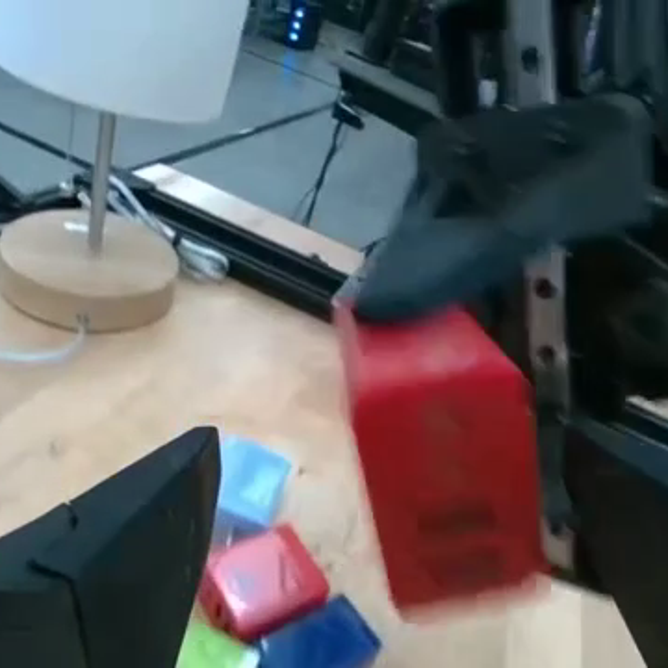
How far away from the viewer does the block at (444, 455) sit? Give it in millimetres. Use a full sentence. The block at (444, 455) sits 96 millimetres from the camera.
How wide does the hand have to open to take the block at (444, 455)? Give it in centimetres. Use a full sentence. The block at (444, 455) has a width of 2.8 centimetres.
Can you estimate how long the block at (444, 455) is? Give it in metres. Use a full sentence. Measured end to end, the block at (444, 455) is approximately 0.050 metres.
